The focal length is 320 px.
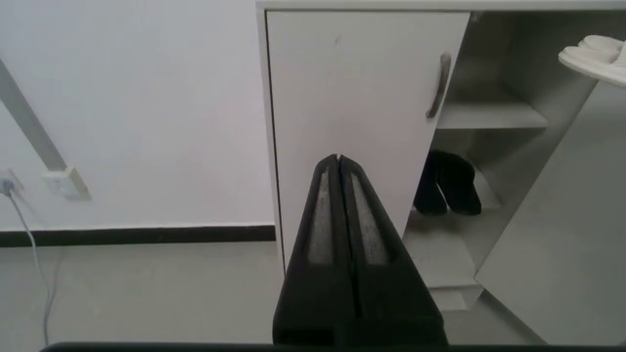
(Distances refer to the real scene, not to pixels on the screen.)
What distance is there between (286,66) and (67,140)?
2.096 ft

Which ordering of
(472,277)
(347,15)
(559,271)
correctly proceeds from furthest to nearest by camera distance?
(472,277) → (559,271) → (347,15)

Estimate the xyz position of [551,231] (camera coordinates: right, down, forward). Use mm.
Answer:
(419, 89, 553)

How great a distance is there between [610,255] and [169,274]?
0.949 meters

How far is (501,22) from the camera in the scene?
23.93 inches

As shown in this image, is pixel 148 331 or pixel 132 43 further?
pixel 148 331

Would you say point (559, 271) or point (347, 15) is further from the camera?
point (559, 271)

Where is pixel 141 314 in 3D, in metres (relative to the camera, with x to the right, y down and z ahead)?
(-0.428, 0.338, 0.806)

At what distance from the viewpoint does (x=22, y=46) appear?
59.6 centimetres

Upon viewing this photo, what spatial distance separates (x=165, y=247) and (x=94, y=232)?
19.8cm

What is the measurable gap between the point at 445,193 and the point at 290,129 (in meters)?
0.414

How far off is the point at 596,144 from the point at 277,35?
473 millimetres

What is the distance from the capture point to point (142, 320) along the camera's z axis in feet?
2.602

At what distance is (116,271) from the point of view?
89.0 centimetres

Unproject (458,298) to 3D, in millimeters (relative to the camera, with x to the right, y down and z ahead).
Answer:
(384, 308, 830)

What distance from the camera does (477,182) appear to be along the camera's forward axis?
714 millimetres

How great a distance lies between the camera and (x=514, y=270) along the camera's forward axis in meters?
0.644

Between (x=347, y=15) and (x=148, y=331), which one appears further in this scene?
(x=148, y=331)

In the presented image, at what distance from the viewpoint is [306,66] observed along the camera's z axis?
14.42 inches

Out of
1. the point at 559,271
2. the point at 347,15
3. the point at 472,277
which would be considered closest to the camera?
the point at 347,15

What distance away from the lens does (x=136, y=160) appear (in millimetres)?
768

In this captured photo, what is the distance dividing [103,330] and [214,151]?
0.517 m

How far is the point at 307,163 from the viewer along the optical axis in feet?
1.503
